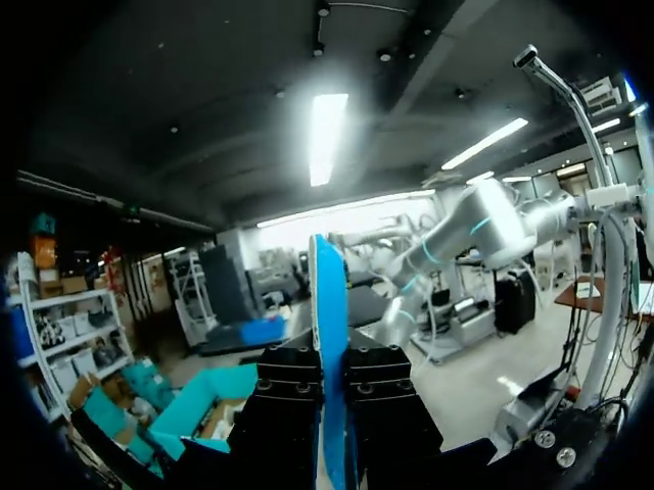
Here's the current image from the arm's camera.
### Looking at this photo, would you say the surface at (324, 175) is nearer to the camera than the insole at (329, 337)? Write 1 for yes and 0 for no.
0

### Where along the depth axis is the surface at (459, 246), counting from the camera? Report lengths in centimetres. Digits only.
43

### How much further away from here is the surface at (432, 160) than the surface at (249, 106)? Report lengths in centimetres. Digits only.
216

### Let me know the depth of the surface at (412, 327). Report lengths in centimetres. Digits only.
47

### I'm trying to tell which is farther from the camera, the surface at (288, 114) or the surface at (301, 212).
surface at (301, 212)

